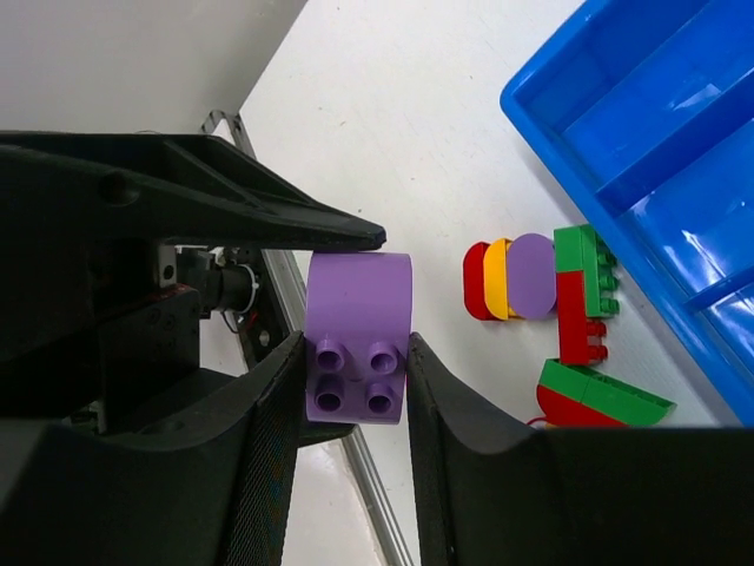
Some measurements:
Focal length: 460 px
**Question:** What's the minimum gripper opening that fits around the purple lego at pixel (357, 330)?
A: 30 mm B: 15 mm C: 62 mm
**Answer:** A

**Question:** Measure the purple lego at pixel (357, 330) for me, longest side.
A: 33 mm B: 93 mm C: 157 mm D: 55 mm
**Answer:** D

**Question:** Work out how far the green brick at pixel (608, 395) is from the purple lego at pixel (357, 330).
A: 394 mm B: 231 mm C: 135 mm D: 674 mm
**Answer:** B

**Question:** how far away is the purple lego at pixel (357, 330) from the camera in this shot
A: 137 mm B: 460 mm C: 251 mm
**Answer:** A

